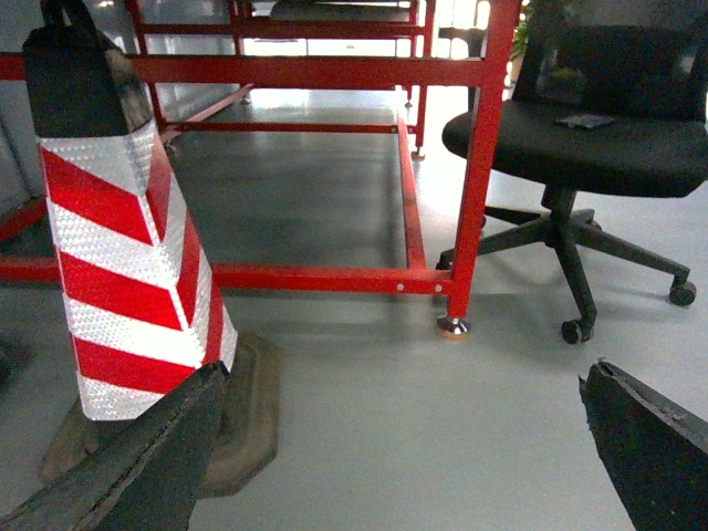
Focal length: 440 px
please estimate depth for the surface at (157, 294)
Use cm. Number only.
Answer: 60.8
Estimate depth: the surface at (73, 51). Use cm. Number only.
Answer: 48.7
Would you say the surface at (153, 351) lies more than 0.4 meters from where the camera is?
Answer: Yes
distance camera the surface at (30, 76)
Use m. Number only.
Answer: 0.490
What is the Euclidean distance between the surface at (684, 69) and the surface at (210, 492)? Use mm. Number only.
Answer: 1302
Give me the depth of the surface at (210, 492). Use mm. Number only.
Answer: 683
